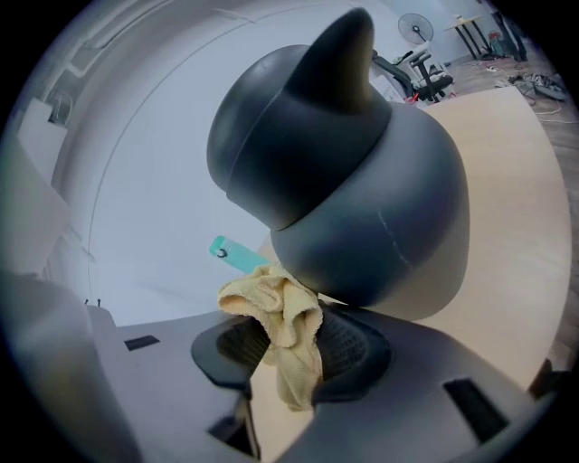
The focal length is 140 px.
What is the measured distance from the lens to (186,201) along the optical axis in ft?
2.58

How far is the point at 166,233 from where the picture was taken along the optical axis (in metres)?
0.79

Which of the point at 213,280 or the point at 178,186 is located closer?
the point at 178,186

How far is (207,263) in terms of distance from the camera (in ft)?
2.97

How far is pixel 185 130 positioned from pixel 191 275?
104.2cm

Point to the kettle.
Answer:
(363, 199)

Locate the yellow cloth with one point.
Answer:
[277, 307]

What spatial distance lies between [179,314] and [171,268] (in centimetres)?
46.1

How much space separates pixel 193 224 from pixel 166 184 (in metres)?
0.34

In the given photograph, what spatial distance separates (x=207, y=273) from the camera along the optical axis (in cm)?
91.9

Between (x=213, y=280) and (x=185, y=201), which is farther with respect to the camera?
(x=213, y=280)

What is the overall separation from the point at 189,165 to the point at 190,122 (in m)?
0.32

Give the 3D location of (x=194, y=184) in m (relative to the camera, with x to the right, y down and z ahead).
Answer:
(-0.638, -0.316, 0.780)

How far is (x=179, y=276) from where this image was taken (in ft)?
2.85

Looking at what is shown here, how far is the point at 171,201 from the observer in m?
0.76

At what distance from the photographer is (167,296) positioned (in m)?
0.87

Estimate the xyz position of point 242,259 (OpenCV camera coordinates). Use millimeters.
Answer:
(-128, 69, 349)

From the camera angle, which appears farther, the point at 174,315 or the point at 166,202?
the point at 174,315

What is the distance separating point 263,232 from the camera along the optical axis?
953mm
